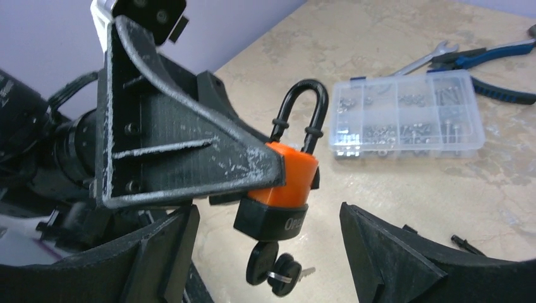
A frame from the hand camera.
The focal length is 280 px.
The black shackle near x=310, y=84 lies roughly 7.0cm from the fingertips.
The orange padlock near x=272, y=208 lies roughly 3.1cm from the fingertips.
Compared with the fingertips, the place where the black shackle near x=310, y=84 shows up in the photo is higher.
